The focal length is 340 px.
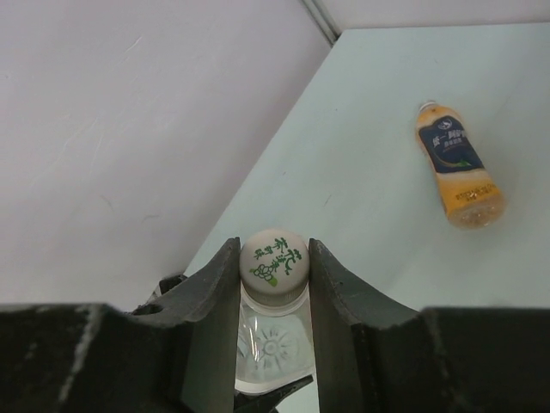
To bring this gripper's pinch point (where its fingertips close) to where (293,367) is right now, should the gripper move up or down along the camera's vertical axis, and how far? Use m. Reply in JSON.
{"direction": "down", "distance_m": 0.060}

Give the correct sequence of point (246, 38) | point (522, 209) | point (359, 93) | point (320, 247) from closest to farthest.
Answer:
point (320, 247) < point (522, 209) < point (359, 93) < point (246, 38)

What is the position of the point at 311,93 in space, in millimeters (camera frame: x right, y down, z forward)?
(76, -265, 773)

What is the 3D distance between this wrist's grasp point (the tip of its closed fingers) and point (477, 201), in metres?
0.34

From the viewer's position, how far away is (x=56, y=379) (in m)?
0.03

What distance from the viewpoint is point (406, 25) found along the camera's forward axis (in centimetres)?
66.4

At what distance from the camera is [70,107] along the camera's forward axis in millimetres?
586

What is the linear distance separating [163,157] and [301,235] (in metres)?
0.34

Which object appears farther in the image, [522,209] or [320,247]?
[522,209]

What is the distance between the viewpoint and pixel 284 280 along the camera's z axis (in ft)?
0.42

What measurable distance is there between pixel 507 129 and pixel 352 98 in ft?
0.98

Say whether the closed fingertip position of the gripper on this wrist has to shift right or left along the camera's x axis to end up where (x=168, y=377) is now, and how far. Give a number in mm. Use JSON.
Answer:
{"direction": "left", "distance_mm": 18}

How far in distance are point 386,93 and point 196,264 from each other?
542 mm

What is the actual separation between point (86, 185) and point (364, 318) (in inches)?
27.70

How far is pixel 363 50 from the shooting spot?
0.72 metres

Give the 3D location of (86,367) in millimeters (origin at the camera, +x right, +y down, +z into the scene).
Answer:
(-20, 17, 35)

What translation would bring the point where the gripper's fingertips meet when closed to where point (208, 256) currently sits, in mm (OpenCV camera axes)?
(-157, 92, 608)

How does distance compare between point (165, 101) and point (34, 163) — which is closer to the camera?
point (34, 163)

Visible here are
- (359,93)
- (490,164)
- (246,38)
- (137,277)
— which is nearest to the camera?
(490,164)

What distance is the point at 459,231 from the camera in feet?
1.46

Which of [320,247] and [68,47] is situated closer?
[320,247]

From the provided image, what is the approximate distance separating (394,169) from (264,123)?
38.8cm

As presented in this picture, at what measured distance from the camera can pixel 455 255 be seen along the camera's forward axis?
0.43 m

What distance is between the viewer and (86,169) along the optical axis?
638 mm

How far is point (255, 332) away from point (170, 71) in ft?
2.08

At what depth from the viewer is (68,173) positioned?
2.040 feet

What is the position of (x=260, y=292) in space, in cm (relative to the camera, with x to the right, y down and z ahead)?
(-0.7, 3.2, 12.7)
